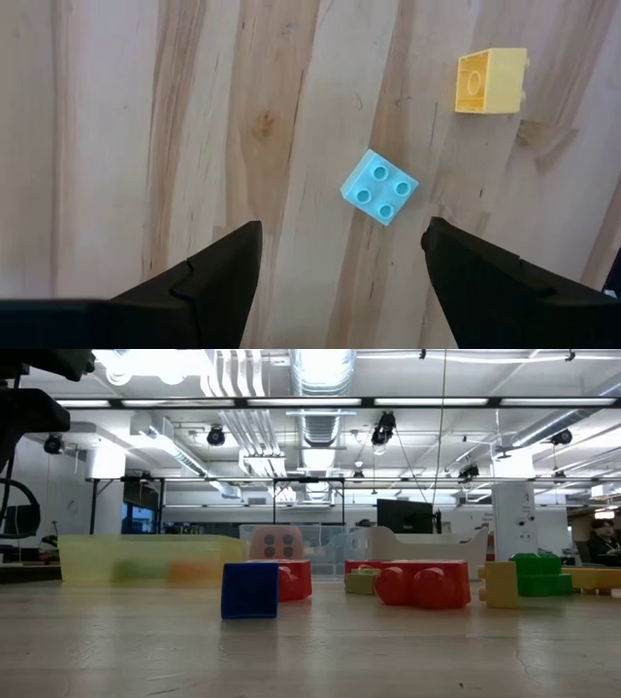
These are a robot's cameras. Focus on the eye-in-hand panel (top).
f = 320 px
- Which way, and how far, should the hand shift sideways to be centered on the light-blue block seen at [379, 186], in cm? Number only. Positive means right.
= 2.8
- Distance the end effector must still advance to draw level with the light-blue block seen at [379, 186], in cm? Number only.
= 7.0
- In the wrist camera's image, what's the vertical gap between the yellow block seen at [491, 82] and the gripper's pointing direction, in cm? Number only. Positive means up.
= 4.7
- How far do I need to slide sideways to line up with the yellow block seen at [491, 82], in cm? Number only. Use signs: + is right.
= 8.0
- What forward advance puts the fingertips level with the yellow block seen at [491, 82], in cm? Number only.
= 6.8
